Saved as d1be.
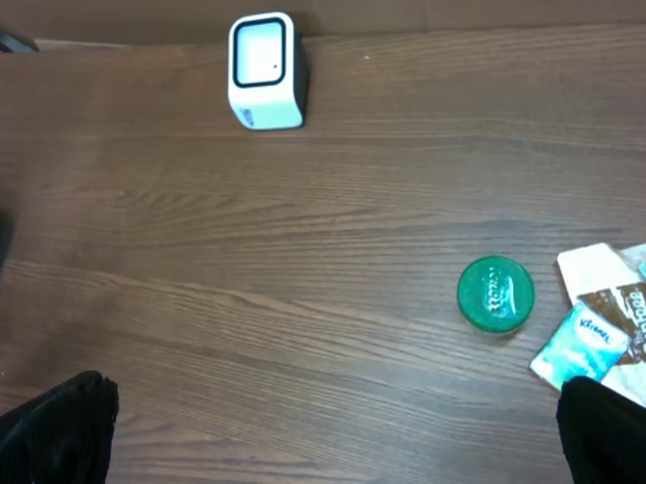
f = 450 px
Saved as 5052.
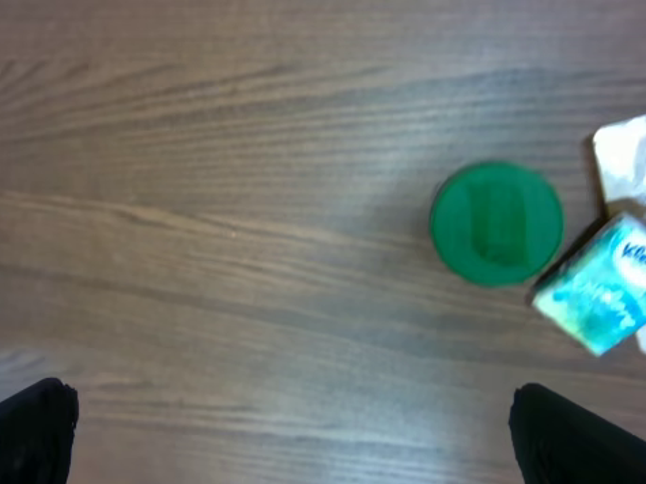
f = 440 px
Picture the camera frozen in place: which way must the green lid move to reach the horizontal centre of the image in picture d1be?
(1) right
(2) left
(2)
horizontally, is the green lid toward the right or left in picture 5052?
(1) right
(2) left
(1)
